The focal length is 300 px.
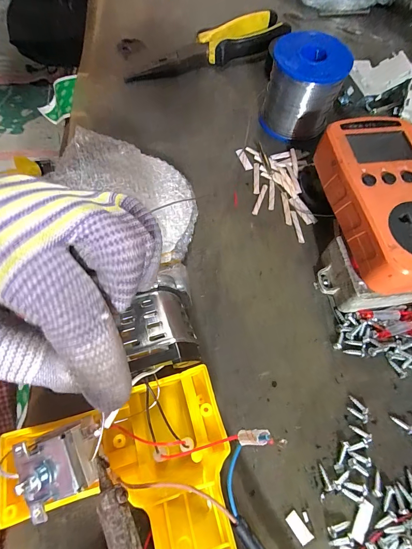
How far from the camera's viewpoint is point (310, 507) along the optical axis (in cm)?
18.2

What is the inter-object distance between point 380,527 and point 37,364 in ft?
0.698

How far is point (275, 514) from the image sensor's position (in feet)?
0.587

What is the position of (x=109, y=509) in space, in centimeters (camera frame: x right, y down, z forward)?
(-4.1, 10.1, 13.0)

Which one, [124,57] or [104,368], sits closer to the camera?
[104,368]

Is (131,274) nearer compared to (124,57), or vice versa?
(131,274)

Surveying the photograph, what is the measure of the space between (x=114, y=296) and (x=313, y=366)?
0.525ft

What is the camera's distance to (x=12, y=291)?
9.2cm

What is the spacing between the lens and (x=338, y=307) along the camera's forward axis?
22.9 centimetres

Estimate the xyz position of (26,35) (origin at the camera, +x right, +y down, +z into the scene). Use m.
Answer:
(-0.527, -0.700, 0.888)

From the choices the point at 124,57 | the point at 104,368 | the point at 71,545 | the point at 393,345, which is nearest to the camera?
the point at 104,368

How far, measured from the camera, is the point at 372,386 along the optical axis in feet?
0.692

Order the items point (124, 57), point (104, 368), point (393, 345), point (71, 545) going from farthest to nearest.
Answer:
1. point (124, 57)
2. point (393, 345)
3. point (71, 545)
4. point (104, 368)

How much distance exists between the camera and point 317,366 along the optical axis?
214 millimetres

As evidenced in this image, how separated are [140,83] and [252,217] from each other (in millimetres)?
193

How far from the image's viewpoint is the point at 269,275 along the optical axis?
240 millimetres

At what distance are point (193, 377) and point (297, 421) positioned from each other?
75 mm

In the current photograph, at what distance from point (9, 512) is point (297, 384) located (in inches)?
6.94

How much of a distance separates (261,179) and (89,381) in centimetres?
23.2

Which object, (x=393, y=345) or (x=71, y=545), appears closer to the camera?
(x=71, y=545)

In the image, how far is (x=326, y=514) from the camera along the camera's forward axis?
18.1cm

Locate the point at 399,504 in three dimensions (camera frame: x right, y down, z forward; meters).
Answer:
(0.116, 0.138, 0.182)

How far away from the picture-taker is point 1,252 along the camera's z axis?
91mm
